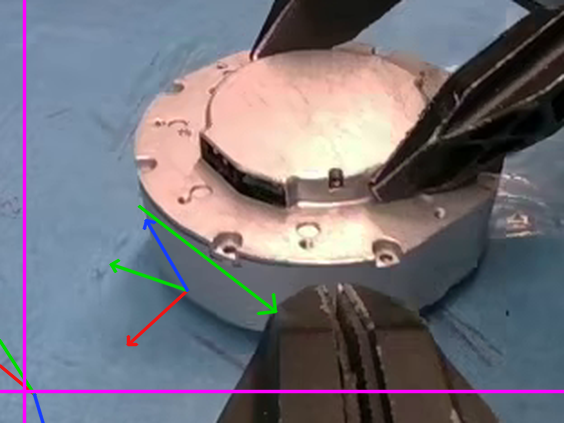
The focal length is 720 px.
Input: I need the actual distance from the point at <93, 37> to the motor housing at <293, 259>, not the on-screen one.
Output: The segment joining the point at <93, 37> and the motor housing at <293, 259> has a length of 0.206 m.
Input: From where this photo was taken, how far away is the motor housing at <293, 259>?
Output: Measured from the camera, the motor housing at <293, 259> is 0.157 m away.
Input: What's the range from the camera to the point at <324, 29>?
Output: The point at <324, 29> lies at roughly 0.202 m from the camera.
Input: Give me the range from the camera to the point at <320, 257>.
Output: The distance from the camera to the point at <320, 257> comes out to 0.157 m.
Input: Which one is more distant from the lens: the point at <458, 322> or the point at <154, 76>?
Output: Comparing how far the point at <458, 322> and the point at <154, 76> are from the camera, the farther is the point at <154, 76>.
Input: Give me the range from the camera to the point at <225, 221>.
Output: The distance from the camera to the point at <225, 221> is 0.166 m.
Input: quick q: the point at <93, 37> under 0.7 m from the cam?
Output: Yes.
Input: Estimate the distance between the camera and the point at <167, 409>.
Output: The camera is separated from the point at <167, 409> by 0.161 m.
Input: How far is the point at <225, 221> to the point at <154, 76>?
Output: Measured in 3D, the distance from the point at <225, 221> to the point at <154, 76> is 0.138 m.
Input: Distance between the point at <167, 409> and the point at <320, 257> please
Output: The direct distance between the point at <167, 409> and the point at <320, 257> works out to 0.050 m.
